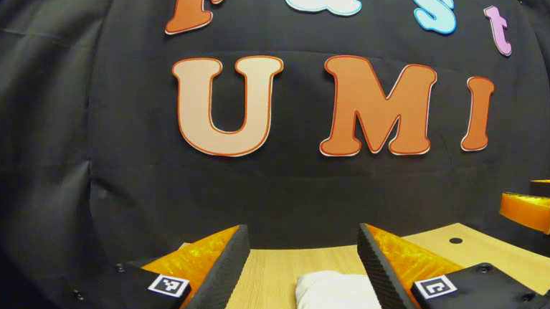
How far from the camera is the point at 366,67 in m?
0.49

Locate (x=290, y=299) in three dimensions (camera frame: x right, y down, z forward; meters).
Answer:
(0.021, 0.368, 0.414)

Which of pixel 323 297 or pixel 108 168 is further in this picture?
pixel 108 168

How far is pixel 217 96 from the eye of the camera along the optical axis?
1.746 feet

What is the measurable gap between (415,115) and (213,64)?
0.55 m

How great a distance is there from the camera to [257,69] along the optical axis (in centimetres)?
50.7

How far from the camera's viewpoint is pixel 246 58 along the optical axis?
0.50 metres

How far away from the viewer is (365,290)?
39.7 centimetres

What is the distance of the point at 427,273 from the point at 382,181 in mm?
574

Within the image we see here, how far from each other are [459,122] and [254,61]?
2.055 feet

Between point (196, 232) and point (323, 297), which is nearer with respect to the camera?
point (323, 297)

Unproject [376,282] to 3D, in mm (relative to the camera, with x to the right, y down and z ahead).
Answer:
(46, 74, 89)

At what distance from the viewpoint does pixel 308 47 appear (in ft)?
1.61

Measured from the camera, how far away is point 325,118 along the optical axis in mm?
543

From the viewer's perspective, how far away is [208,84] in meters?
0.52

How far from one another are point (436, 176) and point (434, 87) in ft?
1.00

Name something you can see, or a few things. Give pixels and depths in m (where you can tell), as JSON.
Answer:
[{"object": "black cloth wall", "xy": [305, 175], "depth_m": 0.588}, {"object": "white trousers", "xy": [339, 304]}]
